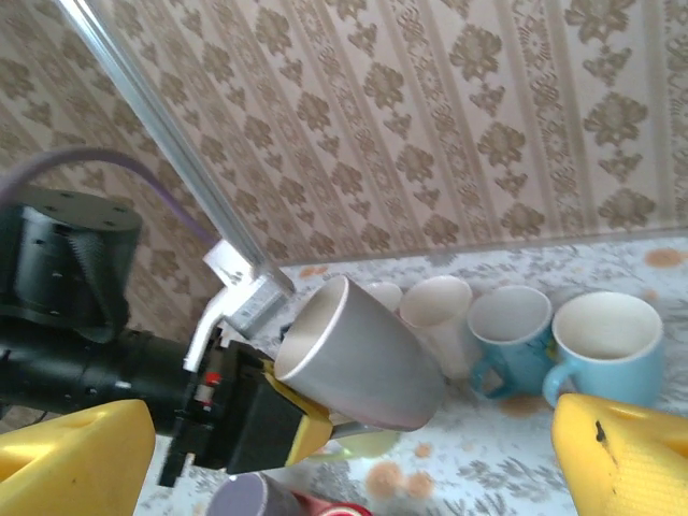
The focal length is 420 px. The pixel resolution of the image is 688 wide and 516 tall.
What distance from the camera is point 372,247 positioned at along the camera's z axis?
866 millimetres

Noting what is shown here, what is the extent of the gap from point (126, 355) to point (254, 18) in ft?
1.948

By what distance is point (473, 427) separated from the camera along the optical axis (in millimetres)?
457

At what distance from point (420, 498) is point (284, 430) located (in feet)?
0.798

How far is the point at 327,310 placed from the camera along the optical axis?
0.277 metres

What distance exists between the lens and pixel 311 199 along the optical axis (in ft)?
2.804

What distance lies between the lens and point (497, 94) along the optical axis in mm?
566

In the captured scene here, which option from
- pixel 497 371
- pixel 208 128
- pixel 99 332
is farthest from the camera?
pixel 208 128

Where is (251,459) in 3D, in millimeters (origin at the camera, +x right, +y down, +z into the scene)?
(-58, 122, 252)

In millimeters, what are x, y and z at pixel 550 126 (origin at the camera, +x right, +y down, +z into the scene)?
(275, -177, 562)

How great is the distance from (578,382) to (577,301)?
7.5 centimetres

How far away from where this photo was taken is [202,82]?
0.779 metres

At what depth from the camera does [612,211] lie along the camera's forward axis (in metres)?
0.597

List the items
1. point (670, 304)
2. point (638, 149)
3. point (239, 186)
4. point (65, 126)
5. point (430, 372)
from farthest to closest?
1. point (239, 186)
2. point (65, 126)
3. point (638, 149)
4. point (670, 304)
5. point (430, 372)

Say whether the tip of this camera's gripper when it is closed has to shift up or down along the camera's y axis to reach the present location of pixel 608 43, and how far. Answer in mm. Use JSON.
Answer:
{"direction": "up", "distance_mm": 282}

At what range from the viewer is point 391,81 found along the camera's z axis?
24.43 inches

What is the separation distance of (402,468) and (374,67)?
1.762 feet

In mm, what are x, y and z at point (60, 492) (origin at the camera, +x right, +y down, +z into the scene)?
(-45, 37, 66)

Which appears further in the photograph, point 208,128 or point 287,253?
point 287,253

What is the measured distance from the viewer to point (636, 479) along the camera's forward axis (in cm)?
6.8

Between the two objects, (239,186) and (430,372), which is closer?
(430,372)

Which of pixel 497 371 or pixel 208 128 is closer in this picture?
pixel 497 371

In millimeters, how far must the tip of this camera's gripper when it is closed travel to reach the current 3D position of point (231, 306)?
167

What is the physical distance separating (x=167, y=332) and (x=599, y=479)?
0.912m

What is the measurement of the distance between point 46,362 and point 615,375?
15.99 inches

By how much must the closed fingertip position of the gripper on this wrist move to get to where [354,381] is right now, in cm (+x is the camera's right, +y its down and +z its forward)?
(0.3, 3.8, 15.8)

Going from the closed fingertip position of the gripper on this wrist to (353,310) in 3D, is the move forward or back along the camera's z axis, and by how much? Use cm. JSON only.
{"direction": "forward", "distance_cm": 15.8}
